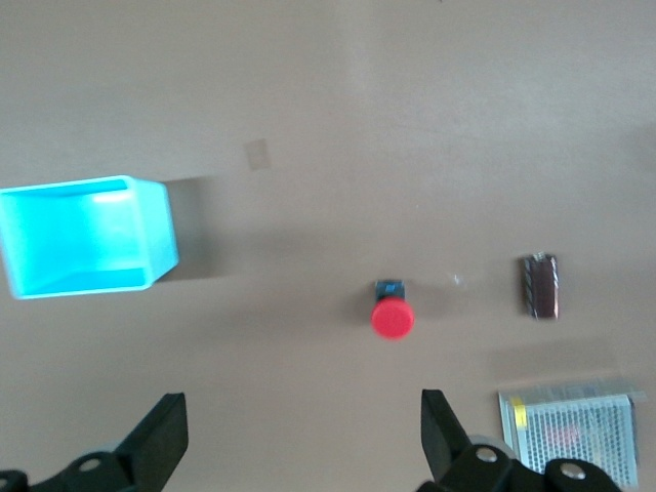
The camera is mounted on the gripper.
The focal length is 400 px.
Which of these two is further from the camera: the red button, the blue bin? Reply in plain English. Checking the red button against the blue bin, the farther from the camera turns out to be the blue bin.
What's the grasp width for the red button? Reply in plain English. From the image, the width of the red button is estimated at 38 mm.
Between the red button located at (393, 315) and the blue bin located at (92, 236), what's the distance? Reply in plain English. From the red button located at (393, 315) to the blue bin located at (92, 236) it is 350 mm.
